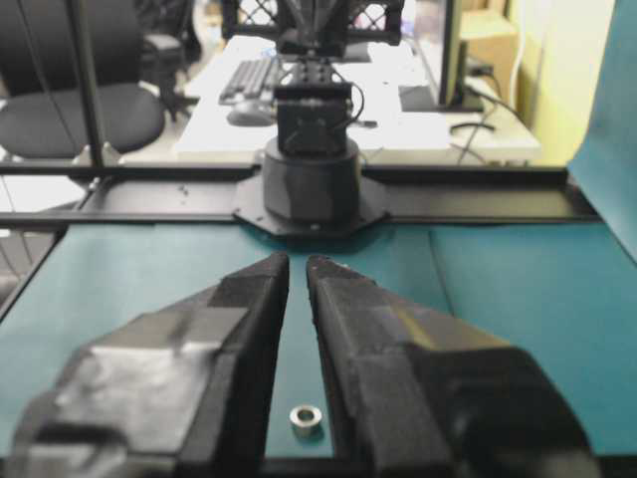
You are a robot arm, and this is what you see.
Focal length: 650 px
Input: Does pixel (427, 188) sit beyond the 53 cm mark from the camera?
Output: yes
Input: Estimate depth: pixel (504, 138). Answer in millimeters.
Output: 1084 mm
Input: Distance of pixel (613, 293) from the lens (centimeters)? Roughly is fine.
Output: 65 cm
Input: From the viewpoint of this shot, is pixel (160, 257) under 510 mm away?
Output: no
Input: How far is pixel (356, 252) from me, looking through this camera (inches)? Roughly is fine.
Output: 28 in
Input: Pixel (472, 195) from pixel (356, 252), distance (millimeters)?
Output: 218 mm
